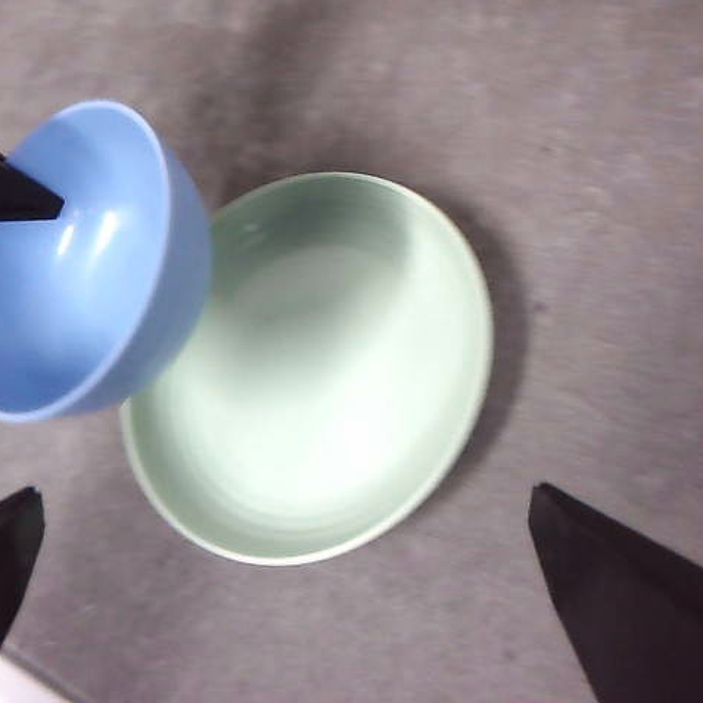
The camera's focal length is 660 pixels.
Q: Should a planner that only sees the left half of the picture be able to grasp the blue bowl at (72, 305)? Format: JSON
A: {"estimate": "yes"}
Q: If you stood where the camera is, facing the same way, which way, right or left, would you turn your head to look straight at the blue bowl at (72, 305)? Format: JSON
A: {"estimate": "left"}
